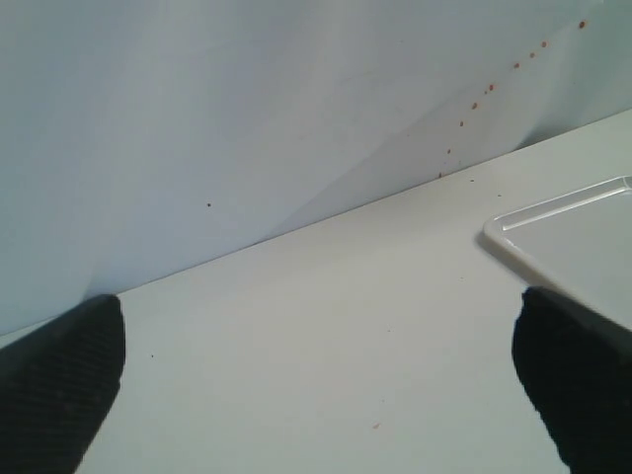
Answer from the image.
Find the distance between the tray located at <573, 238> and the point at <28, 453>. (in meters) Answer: Approx. 0.479 meters
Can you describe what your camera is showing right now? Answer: I see a mostly bare pale surface next to a light wall marked with a line of small reddish spots, with part of a shallow tray-like object at the right and a dark gripper finger on each side.
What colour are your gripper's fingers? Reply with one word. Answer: Black
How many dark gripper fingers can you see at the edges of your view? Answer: There are two dark gripper fingers.
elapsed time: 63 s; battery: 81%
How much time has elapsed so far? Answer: 63 seconds
